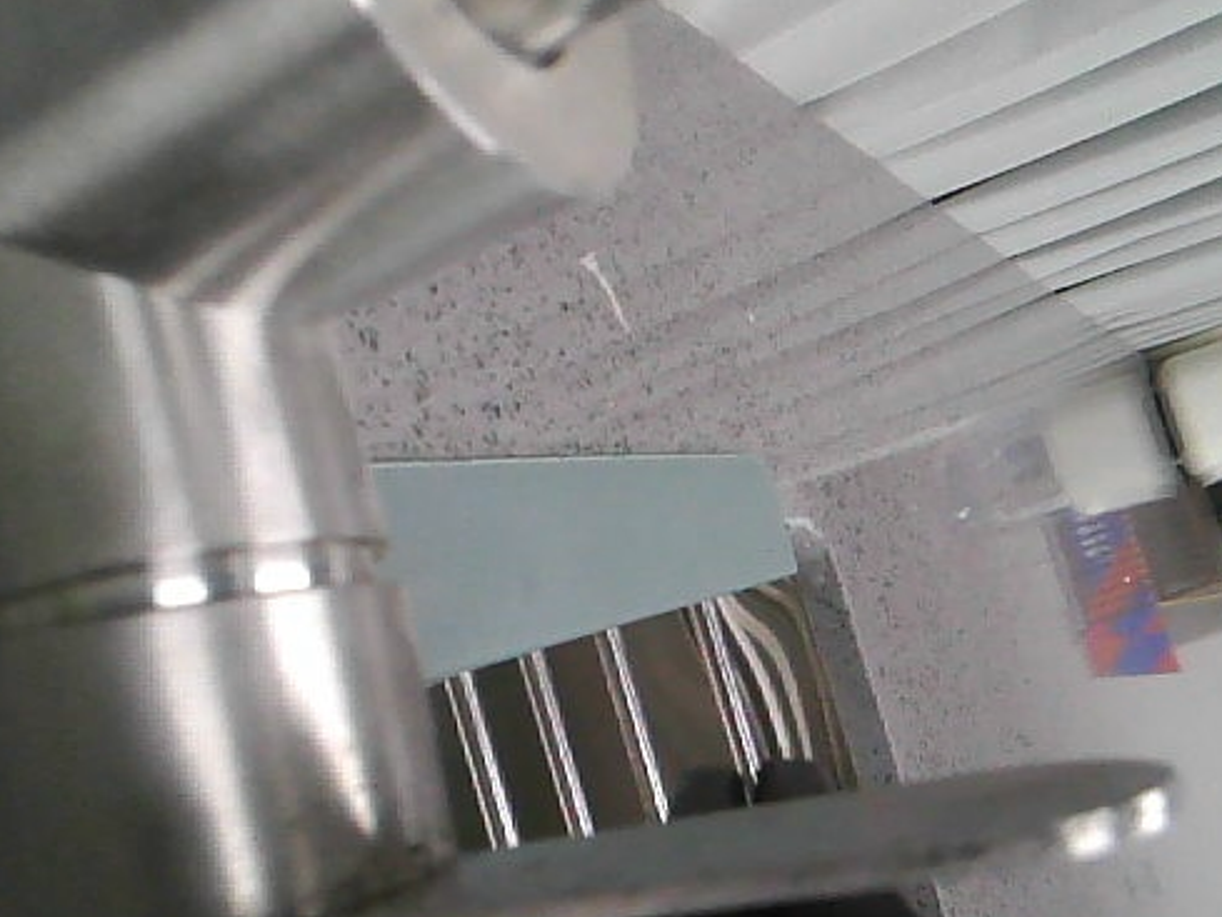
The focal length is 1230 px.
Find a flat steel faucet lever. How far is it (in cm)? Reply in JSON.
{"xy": [980, 825], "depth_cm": 7.5}
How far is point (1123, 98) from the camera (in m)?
0.60
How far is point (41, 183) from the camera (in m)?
0.09
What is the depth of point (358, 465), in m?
0.11
